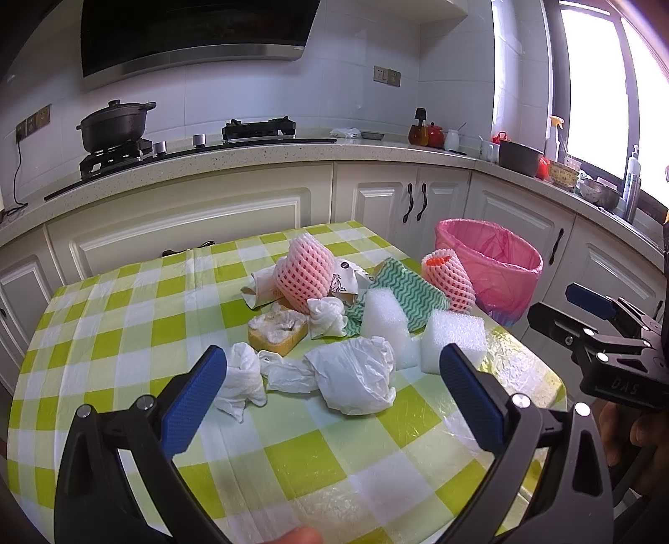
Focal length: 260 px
Question: how far is the pink liner at [489, 268] from the point at [385, 242] in real life
(Unit: inches)
Answer: 10.0 inches.

Question: I want to know how far the kitchen counter at [251, 163] is from the camera. (Unit: inches)
Answer: 18.8 inches.

Question: The pink liner at [489, 268] is how far from the camera in inches?
Answer: 14.2 inches.

Question: Pick the nearer of the paper wrapper at [347, 282] and the point at [220, 337].
Answer: The point at [220, 337].

Question: Say the depth of the yellow sponge at [278, 330]. (Unit: inches)
Answer: 11.3 inches.

Question: how about the green-checked table at [125, 318], is it farther than 5 inches from the camera
Answer: Yes.

